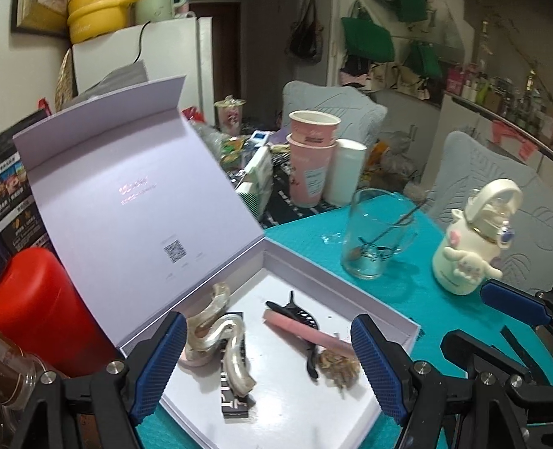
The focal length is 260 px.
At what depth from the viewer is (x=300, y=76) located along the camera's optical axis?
2174 mm

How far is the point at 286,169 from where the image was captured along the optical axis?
632 millimetres

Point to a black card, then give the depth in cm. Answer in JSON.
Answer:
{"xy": [233, 397], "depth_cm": 19.6}

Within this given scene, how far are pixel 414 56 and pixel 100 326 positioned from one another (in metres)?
2.651

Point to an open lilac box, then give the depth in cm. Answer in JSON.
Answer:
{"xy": [387, 319], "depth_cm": 25.1}

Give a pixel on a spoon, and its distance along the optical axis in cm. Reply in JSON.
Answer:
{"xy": [389, 229], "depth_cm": 28.4}

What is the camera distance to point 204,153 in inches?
12.28

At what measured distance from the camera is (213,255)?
0.276 metres

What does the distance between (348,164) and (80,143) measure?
428 millimetres

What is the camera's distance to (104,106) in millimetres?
214

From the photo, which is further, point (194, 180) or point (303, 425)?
point (194, 180)

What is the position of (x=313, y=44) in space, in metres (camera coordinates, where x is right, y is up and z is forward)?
(0.321, 1.521, 1.728)

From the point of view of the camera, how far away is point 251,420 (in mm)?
192

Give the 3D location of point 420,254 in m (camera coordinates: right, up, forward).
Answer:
(0.256, -0.048, 0.396)

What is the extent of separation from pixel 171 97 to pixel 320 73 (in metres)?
1.993

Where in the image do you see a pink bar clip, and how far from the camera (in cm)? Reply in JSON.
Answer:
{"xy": [309, 333], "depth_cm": 24.2}

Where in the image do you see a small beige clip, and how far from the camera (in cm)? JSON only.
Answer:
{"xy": [340, 366], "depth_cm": 22.5}

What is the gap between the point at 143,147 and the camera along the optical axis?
0.877 feet

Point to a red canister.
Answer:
[40, 310]

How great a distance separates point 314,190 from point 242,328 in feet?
1.024

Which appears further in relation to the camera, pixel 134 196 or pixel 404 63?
pixel 404 63

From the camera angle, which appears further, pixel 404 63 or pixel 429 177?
pixel 404 63

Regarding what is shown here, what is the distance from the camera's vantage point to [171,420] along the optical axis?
18.2cm
